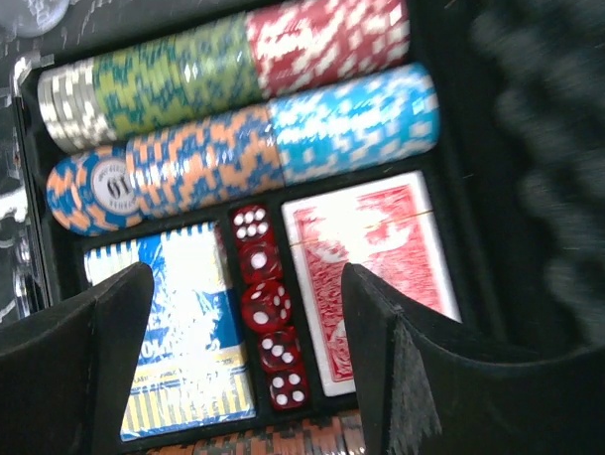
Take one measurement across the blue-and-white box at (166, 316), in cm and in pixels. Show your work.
Actual size ≈ 9.0 cm
Edges: (149, 236), (190, 427)
Size in the image = √((190 − 149)² + (427 − 236)²) = 195 px
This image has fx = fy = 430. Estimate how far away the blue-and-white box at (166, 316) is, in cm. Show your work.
Distance from the camera = focal length × actual size / size in the image = 430 × 9.0 / 195 = 19.8 cm
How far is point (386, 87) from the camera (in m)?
0.182
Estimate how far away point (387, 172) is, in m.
0.199
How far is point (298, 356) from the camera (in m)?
0.195
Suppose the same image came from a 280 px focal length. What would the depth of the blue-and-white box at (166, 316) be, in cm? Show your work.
Distance from the camera = focal length × actual size / size in the image = 280 × 9.0 / 195 = 12.9 cm
